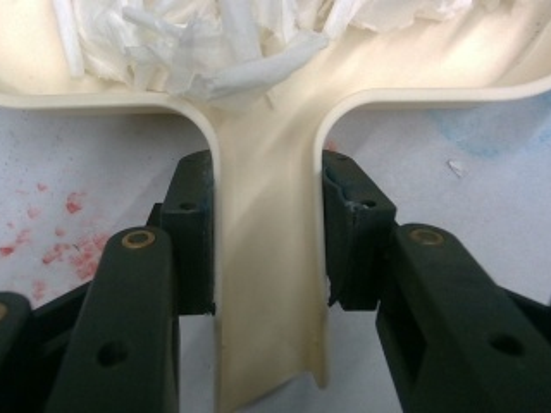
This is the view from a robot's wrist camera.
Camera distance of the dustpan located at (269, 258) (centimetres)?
approx. 9.6cm
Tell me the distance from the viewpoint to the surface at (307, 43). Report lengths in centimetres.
approx. 8.9cm
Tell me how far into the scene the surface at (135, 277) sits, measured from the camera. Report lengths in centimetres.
approx. 5.7cm
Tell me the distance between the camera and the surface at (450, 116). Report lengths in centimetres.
approx. 11.4cm
